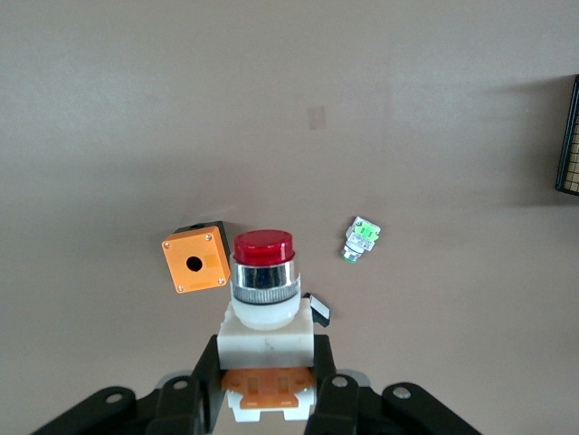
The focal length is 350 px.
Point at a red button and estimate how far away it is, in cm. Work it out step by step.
Position in the image: (262, 246)
Endpoints: (234, 247), (292, 247)
Apparent size = 292 - 234 = 58 px
Real size ≈ 2.2 cm
Depth = focal length × real size / apparent size = 350 × 2.2 / 58 = 13.3 cm
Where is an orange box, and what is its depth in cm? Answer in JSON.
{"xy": [195, 249], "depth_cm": 46.4}
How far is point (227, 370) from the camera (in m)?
0.140
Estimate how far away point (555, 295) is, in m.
0.550
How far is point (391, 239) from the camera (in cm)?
52.6
